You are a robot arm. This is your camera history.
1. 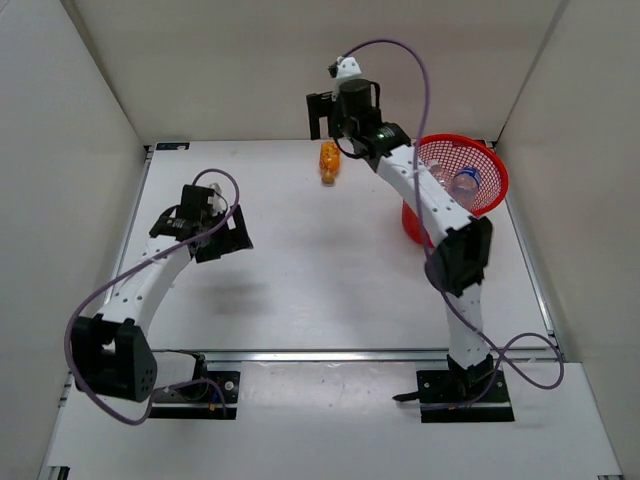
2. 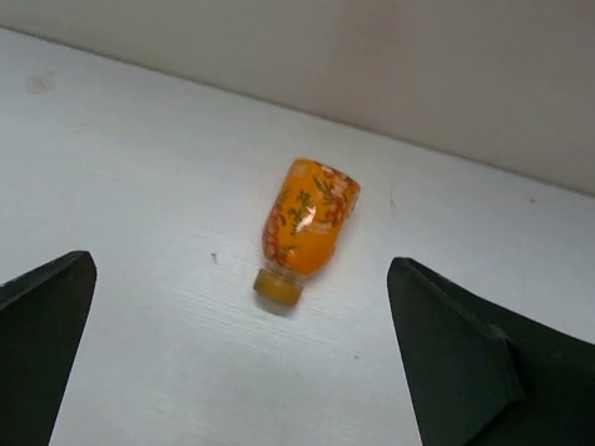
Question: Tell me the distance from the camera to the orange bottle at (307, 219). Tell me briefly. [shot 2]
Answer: The depth is 389 mm.

